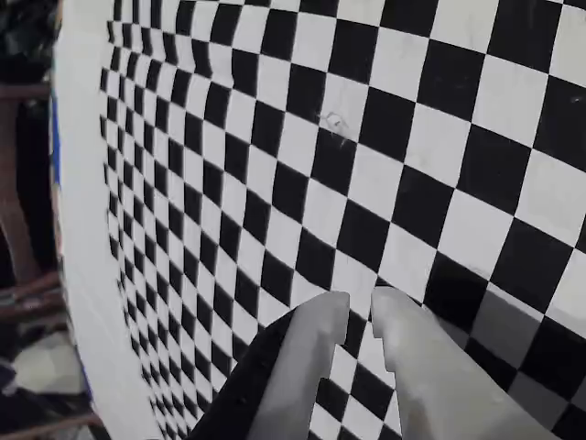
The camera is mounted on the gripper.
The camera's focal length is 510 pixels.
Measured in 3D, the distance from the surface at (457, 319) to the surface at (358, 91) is 8 centimeters.
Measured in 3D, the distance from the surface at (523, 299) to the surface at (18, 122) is 88 centimeters.
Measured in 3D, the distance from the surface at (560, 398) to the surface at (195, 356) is 24 centimeters.
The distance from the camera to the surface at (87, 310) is 54 centimeters.
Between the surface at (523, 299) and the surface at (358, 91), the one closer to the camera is the surface at (523, 299).
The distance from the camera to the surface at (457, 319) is 15 centimeters.
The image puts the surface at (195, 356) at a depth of 30 centimeters.
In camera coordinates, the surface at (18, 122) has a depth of 73 centimeters.
